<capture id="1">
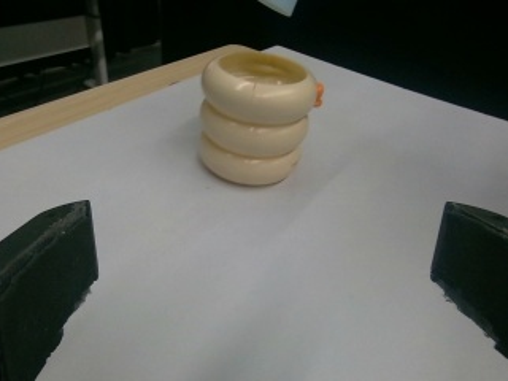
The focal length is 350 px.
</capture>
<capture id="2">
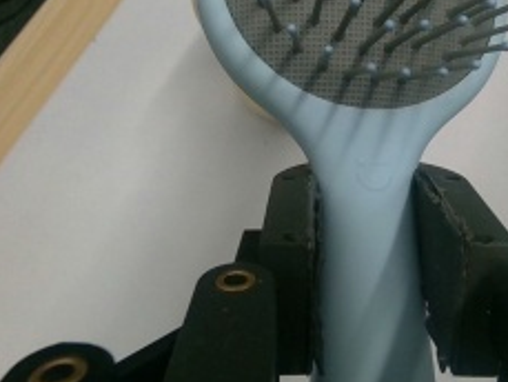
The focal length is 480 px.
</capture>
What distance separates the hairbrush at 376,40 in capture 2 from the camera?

It's 3.5 in away.

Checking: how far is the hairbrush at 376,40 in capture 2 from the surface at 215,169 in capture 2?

About 9.7 in, straight-line.

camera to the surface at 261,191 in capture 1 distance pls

Estimated at 13.0 in.

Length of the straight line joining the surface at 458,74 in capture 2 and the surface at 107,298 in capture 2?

Close to 10.8 in.

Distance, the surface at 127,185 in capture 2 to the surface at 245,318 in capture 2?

About 11.5 in apart.

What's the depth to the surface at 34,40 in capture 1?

The surface at 34,40 in capture 1 sits about 57.7 in away.

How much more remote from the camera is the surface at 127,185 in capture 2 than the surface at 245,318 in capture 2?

Close to 11.0 in.

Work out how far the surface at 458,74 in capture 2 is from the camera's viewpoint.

The depth is 3.5 in.

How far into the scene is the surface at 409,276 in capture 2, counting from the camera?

Somewhere near 3.4 in.

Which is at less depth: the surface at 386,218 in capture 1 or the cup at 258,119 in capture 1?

Looks like the cup at 258,119 in capture 1.

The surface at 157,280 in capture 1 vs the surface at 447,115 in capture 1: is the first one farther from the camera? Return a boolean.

False

